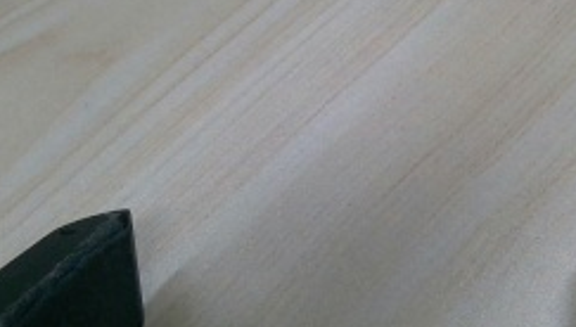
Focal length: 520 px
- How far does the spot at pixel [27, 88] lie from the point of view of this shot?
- About 13 cm.
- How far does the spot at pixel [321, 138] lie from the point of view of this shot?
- About 12 cm.
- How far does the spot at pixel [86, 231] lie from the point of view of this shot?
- About 8 cm.
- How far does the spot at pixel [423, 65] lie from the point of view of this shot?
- About 12 cm.
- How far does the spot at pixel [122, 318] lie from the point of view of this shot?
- About 8 cm.
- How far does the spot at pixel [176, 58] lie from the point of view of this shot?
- About 13 cm.
